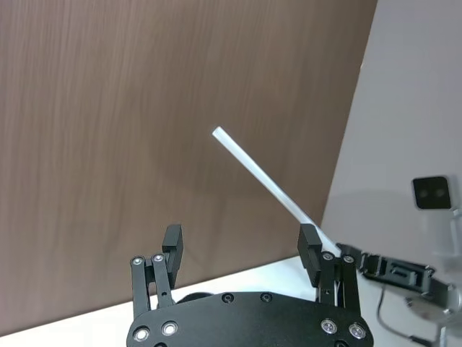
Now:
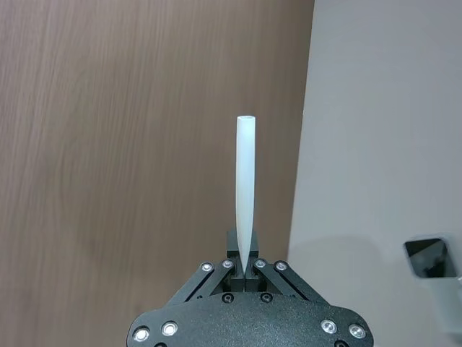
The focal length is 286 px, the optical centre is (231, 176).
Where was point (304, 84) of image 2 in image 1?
[367, 35]
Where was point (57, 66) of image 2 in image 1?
[141, 14]
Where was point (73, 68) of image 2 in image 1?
[152, 16]
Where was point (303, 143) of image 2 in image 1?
[356, 97]
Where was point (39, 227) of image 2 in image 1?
[124, 139]
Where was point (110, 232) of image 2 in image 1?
[173, 152]
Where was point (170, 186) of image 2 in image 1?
[221, 122]
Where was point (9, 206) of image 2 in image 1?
[106, 120]
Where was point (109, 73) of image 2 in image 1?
[178, 21]
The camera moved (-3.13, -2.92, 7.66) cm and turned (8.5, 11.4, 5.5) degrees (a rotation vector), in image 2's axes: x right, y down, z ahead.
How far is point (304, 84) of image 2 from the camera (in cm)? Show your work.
In image 1: (367, 35)
Lens distortion: small
Without the rotation = (367, 35) rotated by (-8.5, -11.4, -5.5) degrees = (287, 83)
Parallax in x = 287 - 304 = -17 px
Pixels from centre = 287 - 231 = 56 px
Depth = (focal length · move right - pixels from centre · move ahead) / parallax = (286 · (-3.13) - 56 · 7.66) / (-17) = (-895.18 - 428.96) / (-17) = -1324.14 / (-17) = 77.9 cm
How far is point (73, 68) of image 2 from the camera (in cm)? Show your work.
In image 1: (152, 16)
Lens distortion: small
Without the rotation = (152, 16) rotated by (-8.5, -11.4, -5.5) degrees = (81, 68)
Parallax in x = 81 - 73 = 8 px, too small to triangulate
Estimated depth ≈ 30.1 cm
